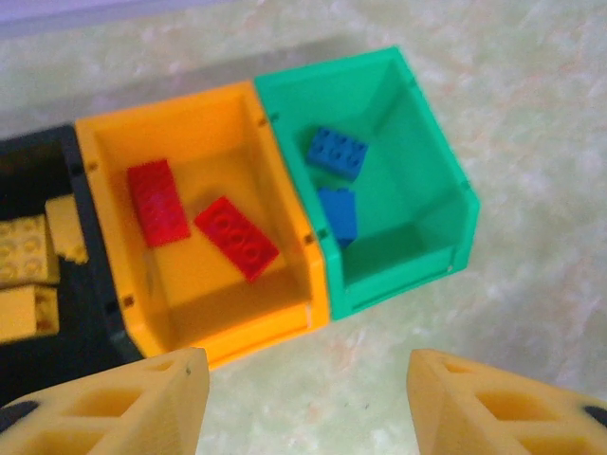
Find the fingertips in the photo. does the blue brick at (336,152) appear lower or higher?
Higher
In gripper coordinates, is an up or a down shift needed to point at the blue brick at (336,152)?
Down
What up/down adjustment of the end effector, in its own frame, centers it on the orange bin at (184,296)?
116 millimeters down
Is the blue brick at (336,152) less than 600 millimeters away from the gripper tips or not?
Yes
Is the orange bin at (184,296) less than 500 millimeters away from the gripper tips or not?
Yes
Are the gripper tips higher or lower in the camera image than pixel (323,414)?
Higher
